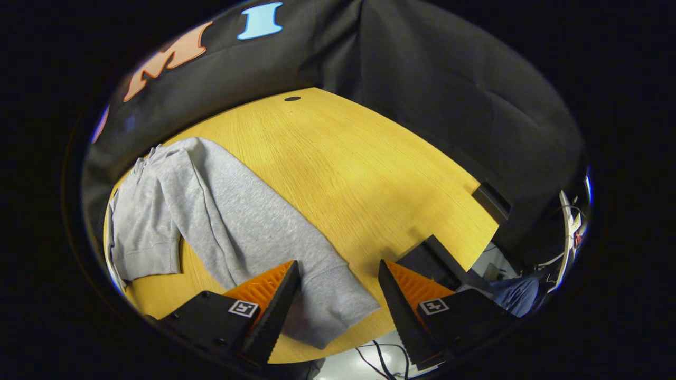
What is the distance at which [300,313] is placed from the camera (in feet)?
0.368

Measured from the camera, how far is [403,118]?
0.665 metres

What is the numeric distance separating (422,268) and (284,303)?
13.0cm

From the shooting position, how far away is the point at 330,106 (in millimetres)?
407

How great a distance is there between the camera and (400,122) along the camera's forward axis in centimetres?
68.9

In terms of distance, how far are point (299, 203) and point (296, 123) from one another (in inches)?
9.46

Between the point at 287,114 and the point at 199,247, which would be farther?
the point at 287,114

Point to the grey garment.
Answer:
(158, 211)

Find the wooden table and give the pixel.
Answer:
(359,174)

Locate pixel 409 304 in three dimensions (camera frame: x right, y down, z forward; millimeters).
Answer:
(39, 69, 68)

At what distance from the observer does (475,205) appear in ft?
0.653

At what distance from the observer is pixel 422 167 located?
0.809 ft

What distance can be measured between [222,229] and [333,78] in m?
0.792

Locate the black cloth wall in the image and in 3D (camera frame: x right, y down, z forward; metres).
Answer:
(449, 105), at (0.436, -0.396, 0.476)

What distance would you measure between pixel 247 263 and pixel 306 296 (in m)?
0.071

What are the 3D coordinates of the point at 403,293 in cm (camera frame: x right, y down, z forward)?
(4.0, 6.9, 8.2)

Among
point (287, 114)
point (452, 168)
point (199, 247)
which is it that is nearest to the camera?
point (199, 247)

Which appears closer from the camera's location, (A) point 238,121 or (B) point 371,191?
(B) point 371,191

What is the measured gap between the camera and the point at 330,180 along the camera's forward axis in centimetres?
22.5

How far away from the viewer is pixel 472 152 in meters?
0.518
